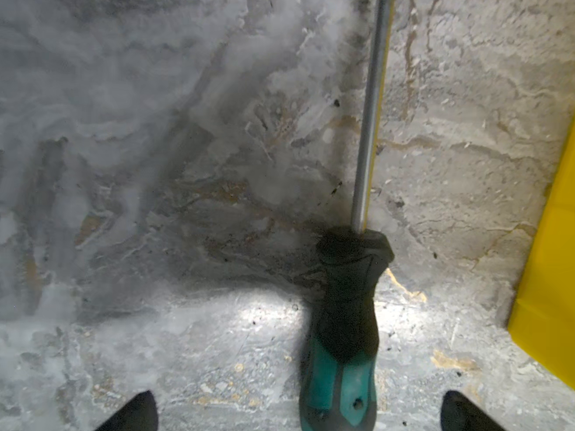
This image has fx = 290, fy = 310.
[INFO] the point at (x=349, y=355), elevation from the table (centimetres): 2.9
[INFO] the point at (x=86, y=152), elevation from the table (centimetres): 0.0
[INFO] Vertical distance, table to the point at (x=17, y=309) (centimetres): 0.0
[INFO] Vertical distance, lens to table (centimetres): 11.9
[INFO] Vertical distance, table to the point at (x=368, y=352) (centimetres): 2.8
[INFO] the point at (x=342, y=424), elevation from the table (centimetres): 3.2
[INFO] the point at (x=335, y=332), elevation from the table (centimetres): 2.5
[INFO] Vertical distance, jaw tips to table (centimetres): 4.4
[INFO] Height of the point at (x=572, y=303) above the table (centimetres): 2.7
